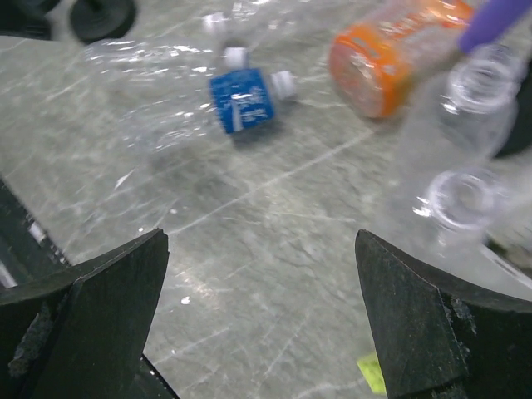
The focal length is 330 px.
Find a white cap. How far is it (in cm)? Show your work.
Location: (283, 82)
Opposite edges: (280, 72), (287, 98)
Apparent size = √((287 − 280)² + (98 − 72)²) = 27 px
Physical size ≈ 3.1 cm
Distance from the camera = focal length × physical size / apparent size = 330 × 3.1 / 27 = 37.9 cm
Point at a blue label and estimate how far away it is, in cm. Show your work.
Location: (238, 91)
Opposite edges: (232, 71), (251, 126)
Apparent size = √((251 − 232)² + (126 − 71)²) = 58 px
Physical size ≈ 7.1 cm
Distance from the camera = focal length × physical size / apparent size = 330 × 7.1 / 58 = 40.4 cm
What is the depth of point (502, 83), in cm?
17.6
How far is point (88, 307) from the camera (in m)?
0.09
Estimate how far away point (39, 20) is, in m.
0.20
